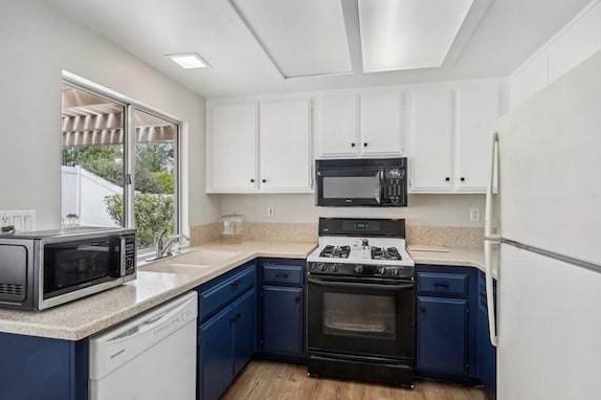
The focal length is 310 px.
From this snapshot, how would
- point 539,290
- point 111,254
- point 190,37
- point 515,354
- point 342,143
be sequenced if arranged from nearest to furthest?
point 539,290
point 515,354
point 111,254
point 190,37
point 342,143

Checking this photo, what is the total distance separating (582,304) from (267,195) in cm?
268

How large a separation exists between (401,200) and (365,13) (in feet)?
4.74

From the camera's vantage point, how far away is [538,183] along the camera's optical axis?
0.97m

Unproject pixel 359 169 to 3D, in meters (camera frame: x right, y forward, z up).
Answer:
(0.51, 2.64, 0.26)

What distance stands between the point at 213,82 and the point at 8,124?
1.49 metres

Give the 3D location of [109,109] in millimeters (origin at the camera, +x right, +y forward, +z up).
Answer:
(-1268, 2068, 599)

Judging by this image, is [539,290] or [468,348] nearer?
[539,290]

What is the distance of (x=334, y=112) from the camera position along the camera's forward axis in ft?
9.08

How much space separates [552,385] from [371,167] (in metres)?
1.93

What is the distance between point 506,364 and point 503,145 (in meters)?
0.91

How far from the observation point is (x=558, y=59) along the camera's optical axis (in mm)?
1775

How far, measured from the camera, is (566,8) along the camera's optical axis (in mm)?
1554

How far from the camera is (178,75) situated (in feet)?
8.08

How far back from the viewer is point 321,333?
2.28 metres

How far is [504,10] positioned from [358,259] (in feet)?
5.52

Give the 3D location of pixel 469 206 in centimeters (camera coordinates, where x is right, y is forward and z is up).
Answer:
(154, 278, -6)

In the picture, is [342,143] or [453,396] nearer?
[453,396]

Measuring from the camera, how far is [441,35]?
1.84m

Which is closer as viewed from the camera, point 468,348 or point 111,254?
point 111,254

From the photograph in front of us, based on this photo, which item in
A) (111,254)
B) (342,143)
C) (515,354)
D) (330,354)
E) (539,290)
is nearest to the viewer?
(539,290)

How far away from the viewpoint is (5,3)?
4.51 feet

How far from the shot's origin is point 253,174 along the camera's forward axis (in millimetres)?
2933
